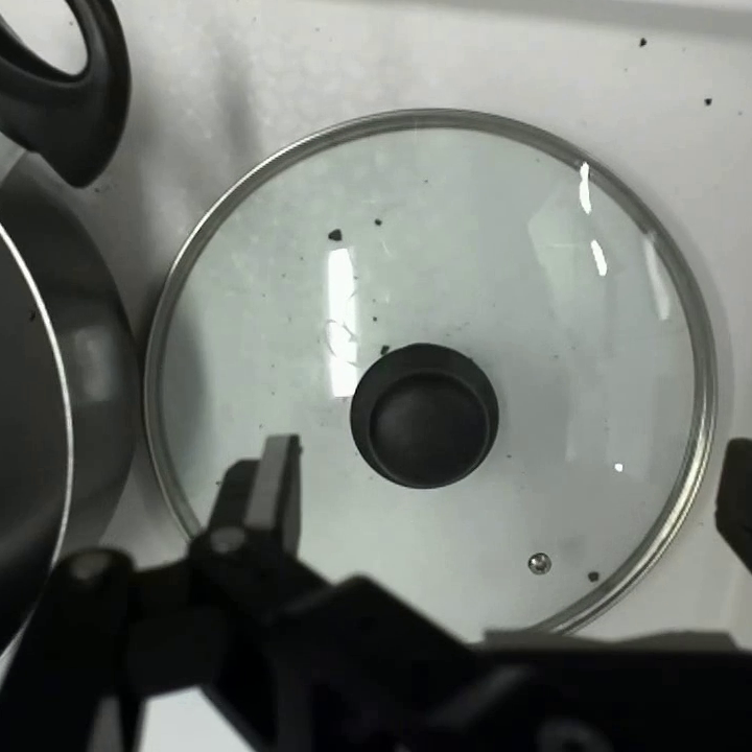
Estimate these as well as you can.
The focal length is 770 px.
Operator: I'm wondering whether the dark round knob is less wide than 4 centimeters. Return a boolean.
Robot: False
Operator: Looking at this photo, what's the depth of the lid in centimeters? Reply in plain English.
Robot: Its depth is about 33.9 centimeters.
